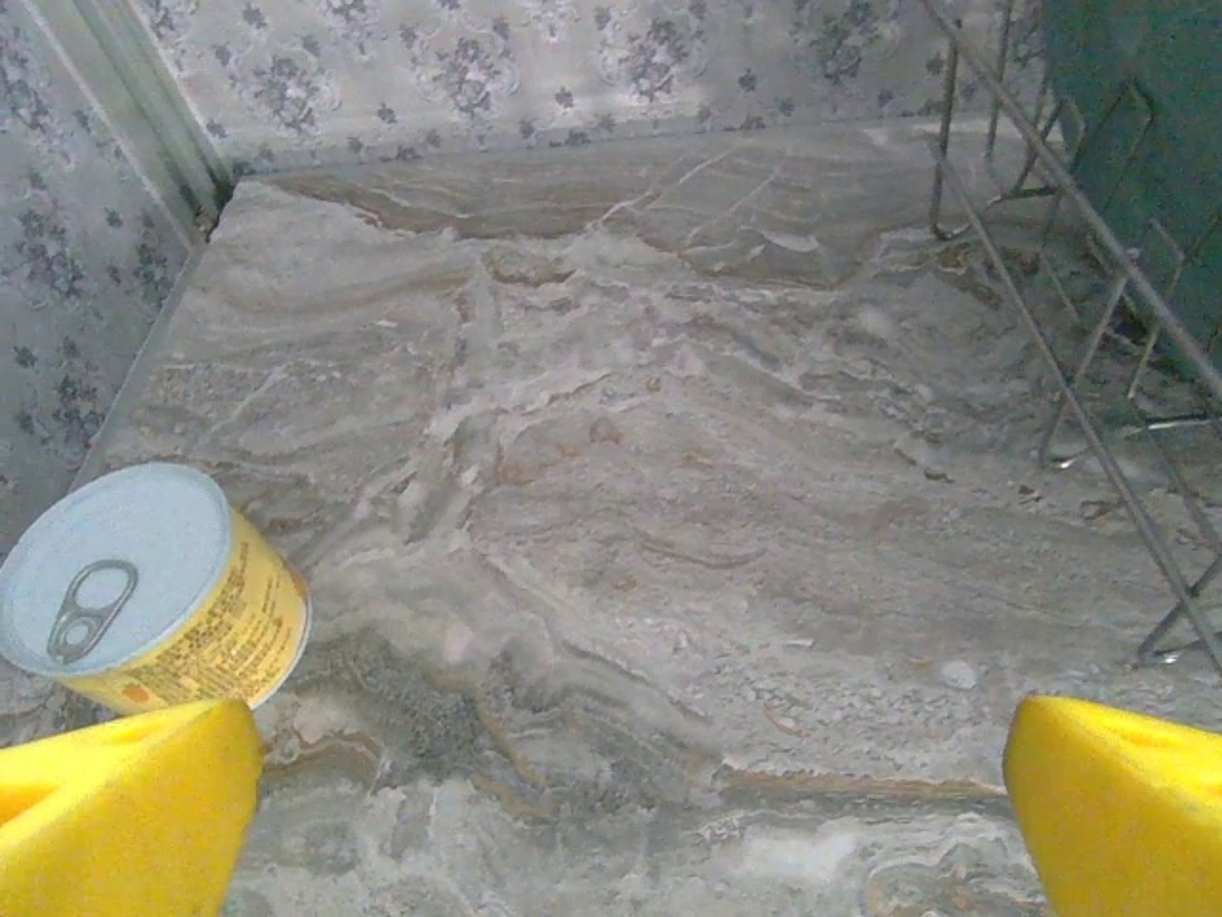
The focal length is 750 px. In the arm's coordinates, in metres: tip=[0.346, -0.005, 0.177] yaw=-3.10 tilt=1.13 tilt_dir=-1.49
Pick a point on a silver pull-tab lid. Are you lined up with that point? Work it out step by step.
Silver pull-tab lid: at (144, 593)
Where the gripper would land, going straight down: below the picture
Error right in the picture ~ -0.160 m
Error up in the picture ~ 0.082 m
Picture right, in the arm's axes = (cos(yaw), sin(yaw)) = (cos(-3.10), sin(-3.10)) = (-0.999, -0.042)
Picture up, in the arm's axes = (-sin(yaw), cos(yaw)) = (0.042, -0.999)
Move = error right * picture right + error up * picture up = -0.160 * (-0.999, -0.042) + 0.082 * (0.042, -0.999) = (0.163, -0.075) m
Goal = tip + move = (0.346, -0.005) + (0.163, -0.075) = (0.509, -0.080) m
Distance to move = sqrt(0.163**2 + (-0.075)**2) = 0.179 m
Lined up (within 0.02 m)? 0.179 >= 0.02, so no
